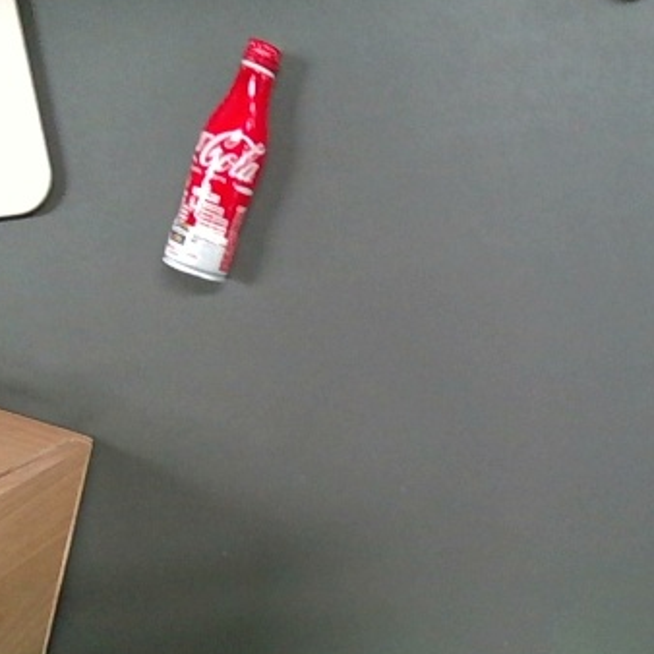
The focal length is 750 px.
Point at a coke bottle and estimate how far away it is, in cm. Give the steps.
Position in the image: (231, 151)
Edges: (191, 274), (266, 42)
Apparent span = √((266 - 191)² + (274 - 42)²) = 244 px
Real span ≈ 18.9 cm
Depth = focal length × real span / apparent span = 750 × 18.9 / 244 = 58.1 cm
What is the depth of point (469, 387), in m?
0.667
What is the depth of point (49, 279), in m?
0.647
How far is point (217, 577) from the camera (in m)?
0.711
